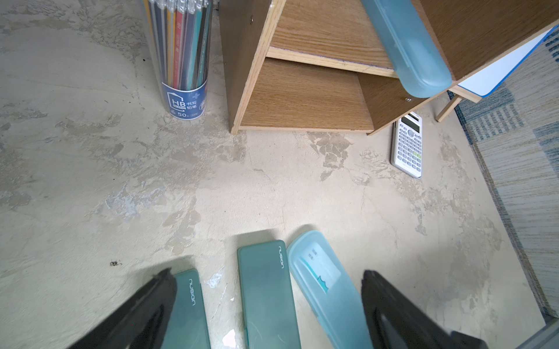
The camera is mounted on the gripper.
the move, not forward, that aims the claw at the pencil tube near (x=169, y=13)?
3.4 inches left, then 4.9 inches up.

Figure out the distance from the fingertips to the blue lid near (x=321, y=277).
9.3 inches.

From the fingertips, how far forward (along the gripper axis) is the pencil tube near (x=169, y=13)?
5.8 inches.

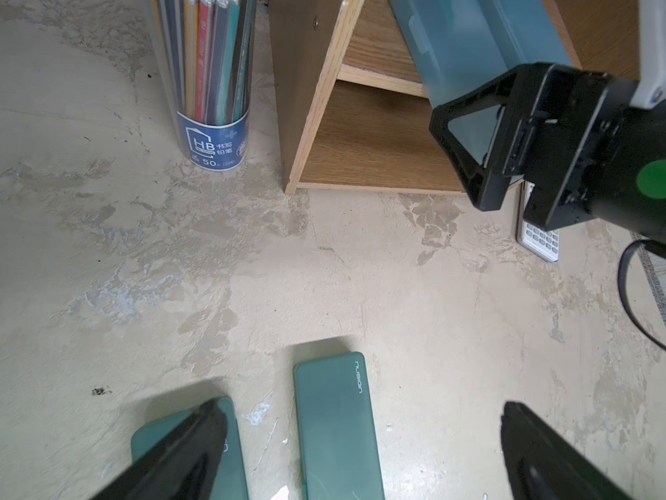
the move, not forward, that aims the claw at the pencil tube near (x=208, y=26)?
3.7 inches left, then 4.8 inches up.

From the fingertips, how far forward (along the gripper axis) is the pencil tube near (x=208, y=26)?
5.9 inches.

